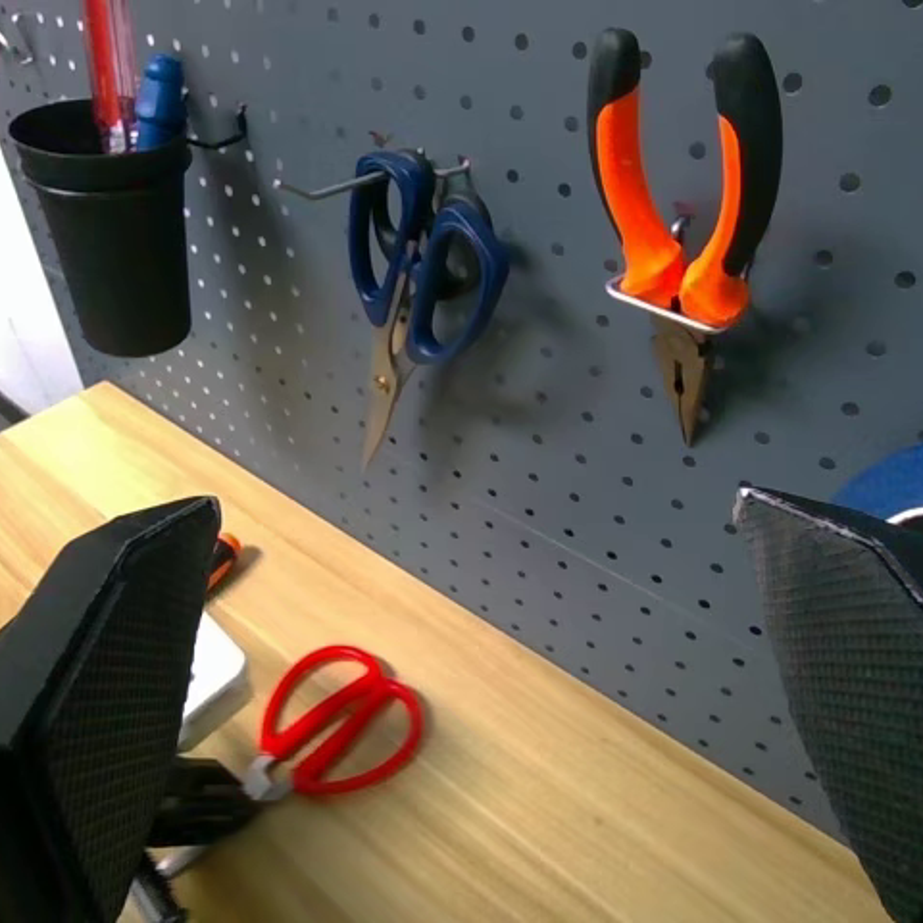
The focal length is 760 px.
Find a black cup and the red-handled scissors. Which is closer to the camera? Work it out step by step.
Black cup: pixel (112, 206), depth: about 36.5 cm
Red-handled scissors: pixel (364, 700), depth: about 44.0 cm
Comparison: 36.5 < 44.0
Closer to the camera: black cup
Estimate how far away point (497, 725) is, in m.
0.428
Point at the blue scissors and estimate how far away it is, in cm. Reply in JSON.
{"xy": [445, 254], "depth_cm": 31.2}
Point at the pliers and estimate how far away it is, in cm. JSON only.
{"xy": [706, 293], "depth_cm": 22.6}
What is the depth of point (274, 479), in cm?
58.5
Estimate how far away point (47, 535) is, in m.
0.557
